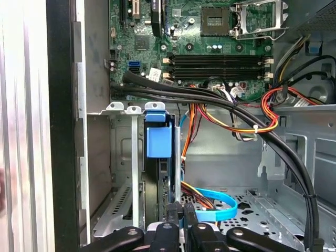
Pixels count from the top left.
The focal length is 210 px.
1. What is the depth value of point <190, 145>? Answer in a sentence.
The z-distance from the camera to point <190, 145> is 0.340 m.
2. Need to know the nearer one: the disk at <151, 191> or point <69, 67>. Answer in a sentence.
Between the disk at <151, 191> and point <69, 67>, the one more in the foreground is point <69, 67>.
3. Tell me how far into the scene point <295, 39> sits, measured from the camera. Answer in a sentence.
From where the picture was taken, point <295, 39> is about 0.310 m away.
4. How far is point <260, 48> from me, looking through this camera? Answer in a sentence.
Along the camera's viewing axis, point <260, 48> is 0.313 m out.
